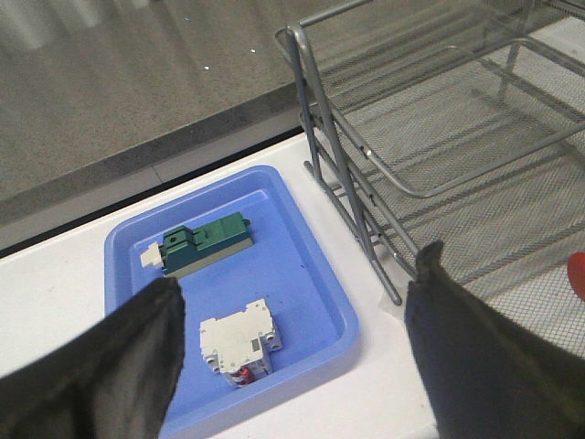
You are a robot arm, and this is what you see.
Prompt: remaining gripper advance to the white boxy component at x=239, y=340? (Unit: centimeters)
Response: about 26.9 cm

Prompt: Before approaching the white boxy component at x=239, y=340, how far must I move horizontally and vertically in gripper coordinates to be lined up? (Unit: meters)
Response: 0.049 m left and 0.210 m down

